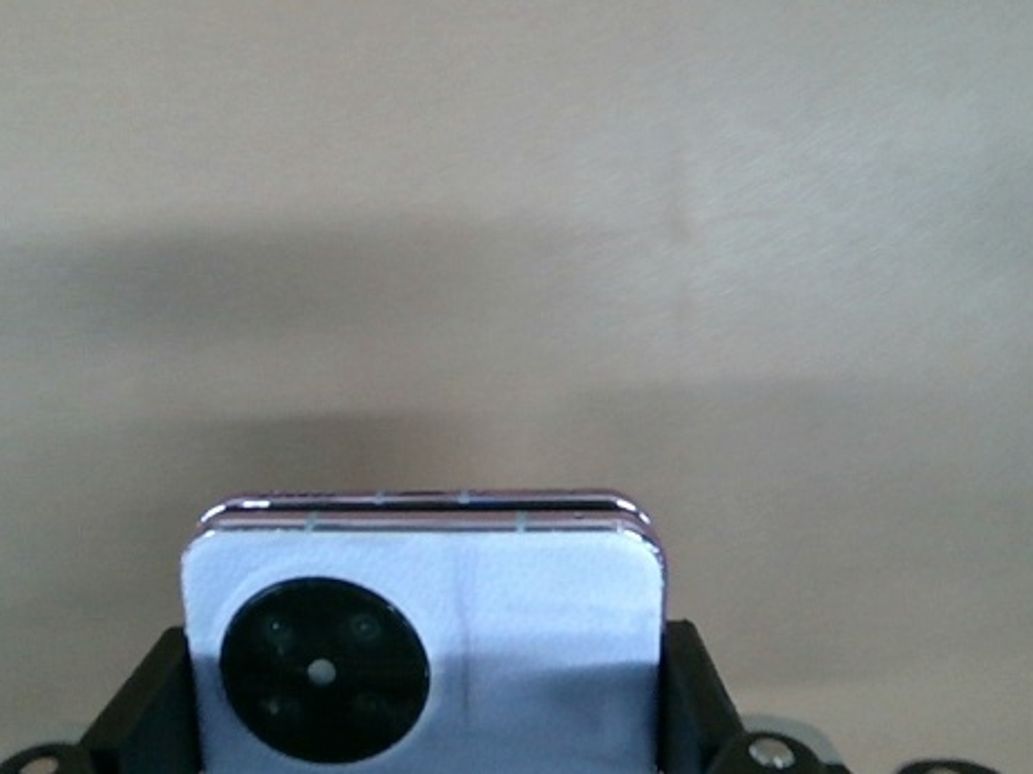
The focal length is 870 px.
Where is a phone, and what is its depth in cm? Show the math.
Position in the image: (430, 665)
Endpoints: (195, 677), (656, 677)
Apparent size = 656 - 195 = 461 px
True size ~ 7.3 cm
Distance from the camera = focal length * true size / apparent size = 870 * 7.3 / 461 = 13.8 cm
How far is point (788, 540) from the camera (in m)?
0.248
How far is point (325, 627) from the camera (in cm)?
13.2
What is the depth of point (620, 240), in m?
0.241
